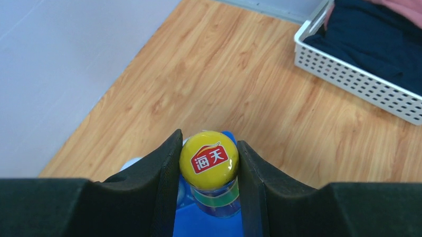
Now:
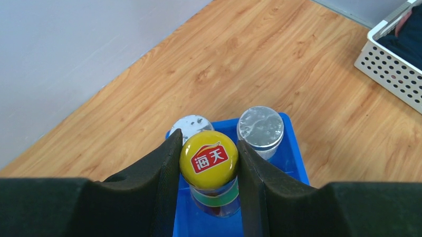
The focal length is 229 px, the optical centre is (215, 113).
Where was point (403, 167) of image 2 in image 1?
[351, 152]
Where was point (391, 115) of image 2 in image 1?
[334, 104]
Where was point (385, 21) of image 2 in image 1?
[308, 21]
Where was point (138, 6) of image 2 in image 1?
[81, 57]
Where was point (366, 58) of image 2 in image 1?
[301, 57]
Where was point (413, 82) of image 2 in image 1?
[343, 73]
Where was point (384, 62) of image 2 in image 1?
[315, 59]
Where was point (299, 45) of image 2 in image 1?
[242, 56]
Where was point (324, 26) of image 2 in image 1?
[263, 31]
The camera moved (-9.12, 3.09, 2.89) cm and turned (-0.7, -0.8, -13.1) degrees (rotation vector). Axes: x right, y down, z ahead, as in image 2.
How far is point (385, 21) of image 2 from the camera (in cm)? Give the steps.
Same point in image 1: (308, 21)
Lens distortion: small
Corrected for the turn = (308, 21) rotated by (0.7, 0.8, 13.1) degrees = (331, 41)
Parallax in x = 331 - 385 = -54 px
Pixels from centre = 331 - 215 = 116 px
Depth = (focal length * move right - pixels from centre * move ahead) / parallax = (229 * (-9.12) - 116 * 2.89) / (-54) = (-2088.48 - 335.24) / (-54) = -2423.72 / (-54) = 44.9 cm
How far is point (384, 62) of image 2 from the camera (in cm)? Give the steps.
Same point in image 1: (315, 59)
Lens distortion: small
Corrected for the turn = (315, 59) rotated by (0.7, 0.8, 13.1) degrees = (329, 80)
Parallax in x = 329 - 384 = -55 px
Pixels from centre = 329 - 215 = 114 px
Depth = (focal length * move right - pixels from centre * move ahead) / parallax = (229 * (-9.12) - 114 * 2.89) / (-55) = (-2088.48 - 329.46) / (-55) = -2417.94 / (-55) = 44.0 cm
